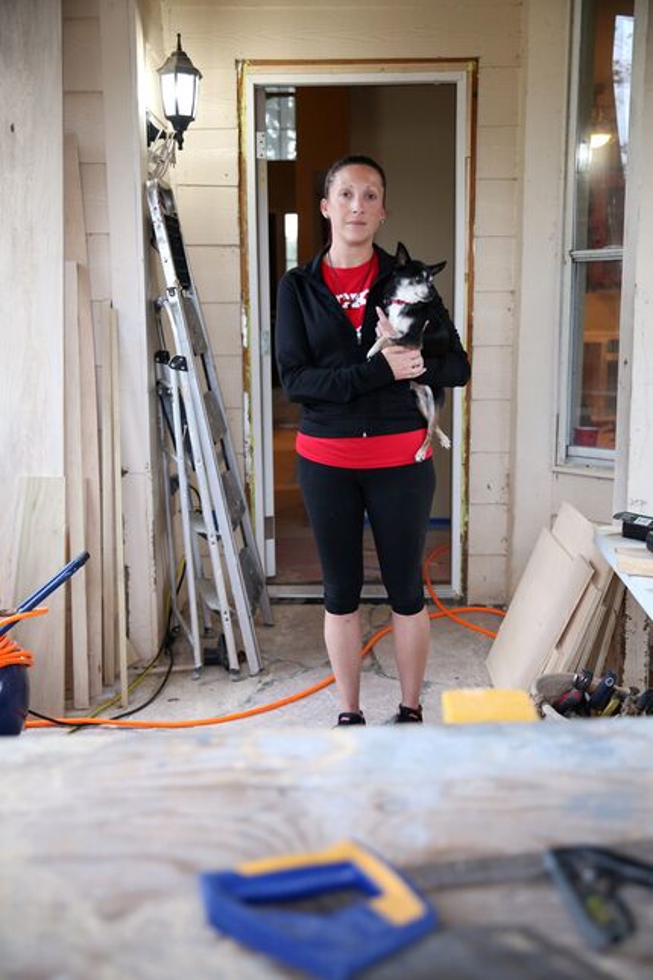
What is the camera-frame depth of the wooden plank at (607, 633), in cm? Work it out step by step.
Edges: (616, 575), (597, 675)
Actual span across the line of sight: about 30.3 cm
Span in the image = sqrt((616 - 597)^2 + (675 - 575)^2) = 102 px
Focal length: about 970 px
Depth = focal length * actual span / span in the image = 970 * 30.3 / 102 = 288.1 cm
